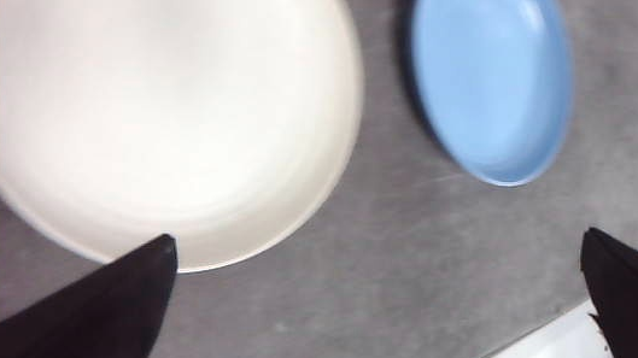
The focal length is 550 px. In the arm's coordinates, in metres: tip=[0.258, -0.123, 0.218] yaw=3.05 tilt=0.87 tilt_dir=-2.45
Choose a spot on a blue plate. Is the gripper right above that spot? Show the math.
Blue plate: pixel (493, 62)
Where the gripper would land: (133, 240)
Error right in the image ≈ 0.275 m
Error up in the image ≈ 0.143 m
Image right, in the arm's axes = (cos(yaw), sin(yaw)) = (cos(3.05), sin(3.05)) = (-0.996, 0.091)
Image up, in the arm's axes = (-sin(yaw), cos(yaw)) = (-0.091, -0.996)
Move = error right × image right + error up × image up = 0.275 × (-0.996, 0.091) + 0.143 × (-0.091, -0.996) = (-0.287, -0.117) m
Goal = tip + move = (0.258, -0.123) + (-0.287, -0.117) = (-0.029, -0.240) m
Distance to move = √((-0.287)² + (-0.117)²) = 0.310 m
Lined up (within 0.02 m)? 0.310 ≥ 0.02, so no
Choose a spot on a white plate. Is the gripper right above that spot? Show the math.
White plate: pixel (156, 53)
Where the gripper would land: (133, 240)
Error right in the image ≈ 0.002 m
Error up in the image ≈ 0.095 m
Image right, in the arm's axes = (cos(yaw), sin(yaw)) = (cos(3.05), sin(3.05)) = (-0.996, 0.091)
Image up, in the arm's axes = (-sin(yaw), cos(yaw)) = (-0.091, -0.996)
Move = error right × image right + error up × image up = 0.002 × (-0.996, 0.091) + 0.095 × (-0.091, -0.996) = (-0.011, -0.094) m
Goal = tip + move = (0.258, -0.123) + (-0.011, -0.094) = (0.247, -0.217) m
Distance to move = √((-0.011)² + (-0.094)²) = 0.095 m
Lined up (within 0.02 m)? 0.095 ≥ 0.02, so no
